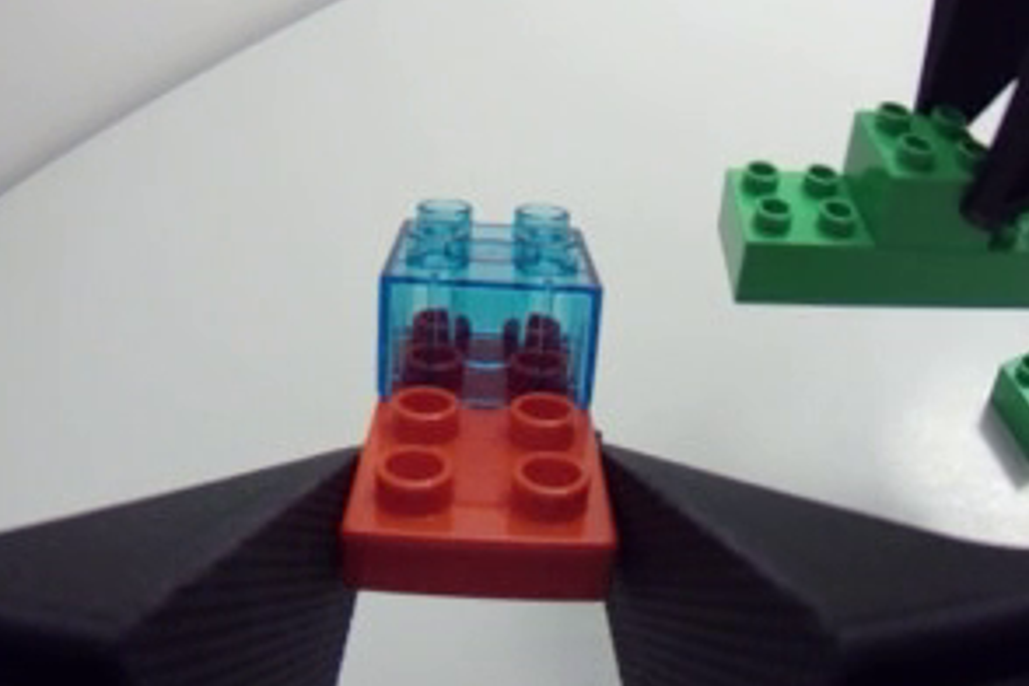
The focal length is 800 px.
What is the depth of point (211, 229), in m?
0.432
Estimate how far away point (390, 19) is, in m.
0.596
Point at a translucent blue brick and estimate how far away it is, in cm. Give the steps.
Position in the image: (491, 295)
Edge pixels: (379, 302), (600, 302)
Size in the image = 600 - 379 = 221 px
Actual size ~ 3.1 cm
Depth = focal length * actual size / size in the image = 800 * 3.1 / 221 = 11.2 cm
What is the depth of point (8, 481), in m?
0.317
